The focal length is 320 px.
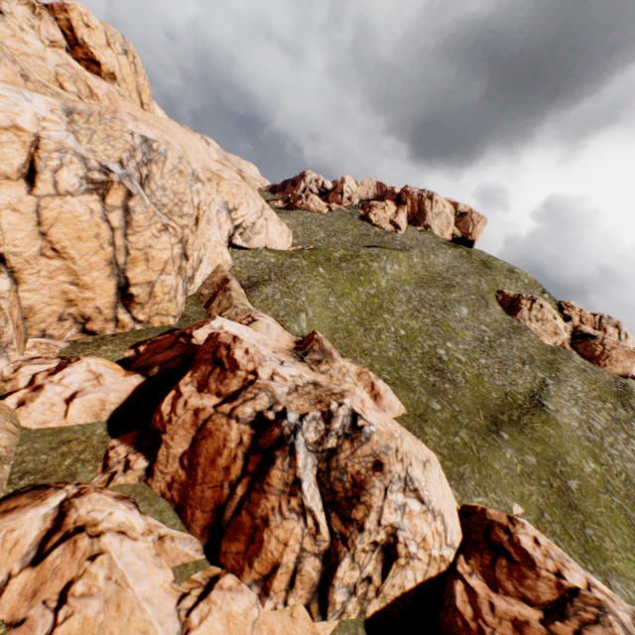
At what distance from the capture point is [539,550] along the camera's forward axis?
14.8 metres

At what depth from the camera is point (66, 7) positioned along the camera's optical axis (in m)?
32.8

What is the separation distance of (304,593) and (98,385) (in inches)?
610

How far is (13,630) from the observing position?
9719 mm

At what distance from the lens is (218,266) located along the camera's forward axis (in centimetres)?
3712

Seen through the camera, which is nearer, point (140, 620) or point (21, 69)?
point (140, 620)

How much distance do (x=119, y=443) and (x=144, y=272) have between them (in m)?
13.0

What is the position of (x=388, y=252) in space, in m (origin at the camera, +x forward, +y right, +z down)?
(60.50, 13.52, -12.38)

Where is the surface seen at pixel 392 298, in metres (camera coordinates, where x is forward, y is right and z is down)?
(51.31, 12.11, -3.13)

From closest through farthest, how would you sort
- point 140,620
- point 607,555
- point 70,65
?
point 140,620, point 607,555, point 70,65

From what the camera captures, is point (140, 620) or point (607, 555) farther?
point (607, 555)

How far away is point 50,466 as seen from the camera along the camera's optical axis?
14.6 metres

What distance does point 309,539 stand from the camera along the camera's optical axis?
13.2 meters

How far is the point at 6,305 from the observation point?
17.8 m

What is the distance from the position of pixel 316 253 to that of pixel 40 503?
43.0m

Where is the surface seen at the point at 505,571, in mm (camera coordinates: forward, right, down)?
(14281, 8457, 11403)

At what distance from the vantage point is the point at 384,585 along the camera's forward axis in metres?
13.7

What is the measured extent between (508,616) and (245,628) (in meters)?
10.1

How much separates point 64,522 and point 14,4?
4506 cm

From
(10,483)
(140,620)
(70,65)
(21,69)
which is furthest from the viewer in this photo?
(70,65)

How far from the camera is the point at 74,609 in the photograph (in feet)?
33.7

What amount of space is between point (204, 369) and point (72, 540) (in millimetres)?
9213

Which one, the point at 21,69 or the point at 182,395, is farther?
the point at 21,69
